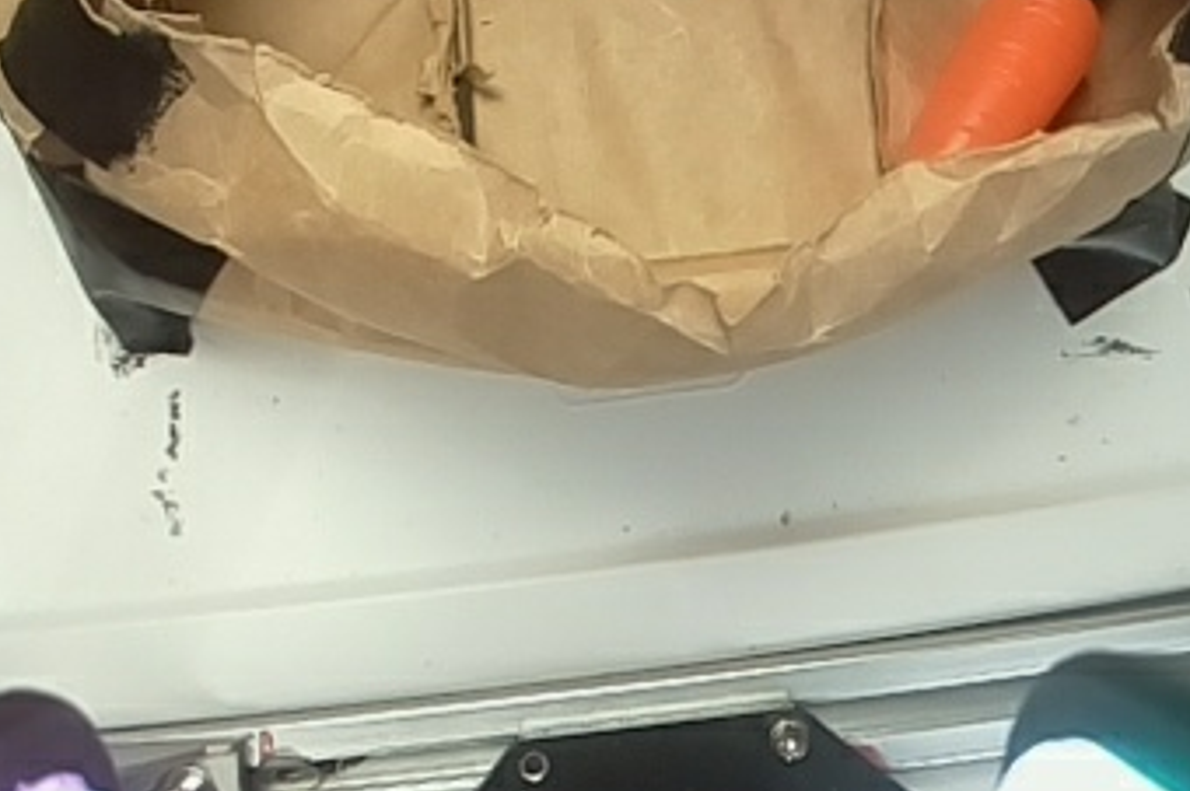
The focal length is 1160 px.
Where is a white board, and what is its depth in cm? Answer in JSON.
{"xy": [624, 481], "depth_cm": 29.2}
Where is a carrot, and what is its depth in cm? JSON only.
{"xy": [1009, 61], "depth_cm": 26.9}
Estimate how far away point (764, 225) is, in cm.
29.3
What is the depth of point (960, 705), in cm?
28.8
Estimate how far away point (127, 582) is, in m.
0.289
